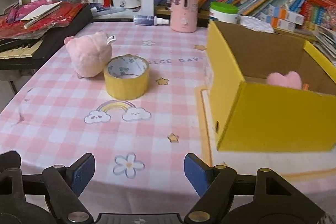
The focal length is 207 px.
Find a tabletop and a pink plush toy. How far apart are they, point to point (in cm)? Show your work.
Tabletop: pixel (58, 123), depth ≈ 32.1 cm
Pink plush toy: pixel (90, 52), depth ≈ 34.0 cm
Offset across the image ≈ 13.1 cm
Depth offset = 34.0 − 32.1 = 1.9 cm
Total distance = √(offset across the image² + depth offset²) = √(13.1² + 1.9²) = 13.2 cm
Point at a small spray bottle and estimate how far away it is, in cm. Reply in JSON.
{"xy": [150, 20], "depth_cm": 64.3}
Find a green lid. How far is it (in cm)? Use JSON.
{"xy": [224, 9], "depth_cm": 52.9}
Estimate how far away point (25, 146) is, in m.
0.284
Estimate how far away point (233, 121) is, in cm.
23.5
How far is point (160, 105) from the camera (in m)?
0.350
